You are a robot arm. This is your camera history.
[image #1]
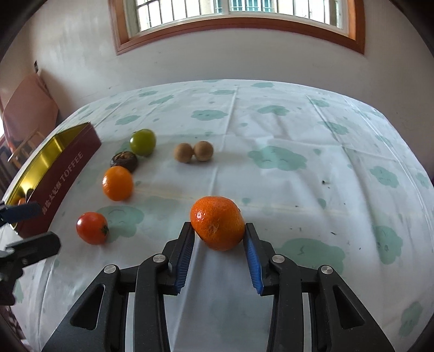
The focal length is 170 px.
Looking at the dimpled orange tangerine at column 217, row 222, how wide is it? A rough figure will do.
0.03 m
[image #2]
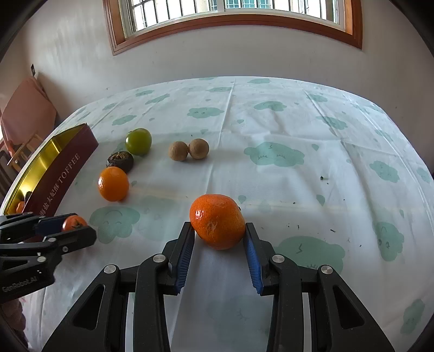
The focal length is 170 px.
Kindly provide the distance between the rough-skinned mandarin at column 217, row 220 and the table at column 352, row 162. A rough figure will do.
0.19 m
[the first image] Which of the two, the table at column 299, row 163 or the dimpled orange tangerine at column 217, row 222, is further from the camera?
The table
